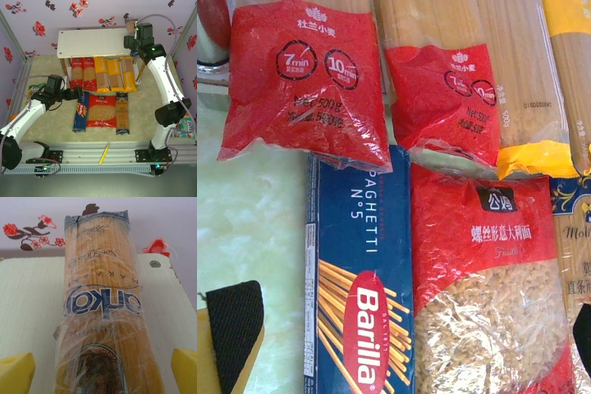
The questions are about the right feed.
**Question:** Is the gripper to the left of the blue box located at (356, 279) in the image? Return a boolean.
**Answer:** False

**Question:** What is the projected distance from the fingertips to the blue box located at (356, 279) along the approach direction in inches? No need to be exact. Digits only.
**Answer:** 4

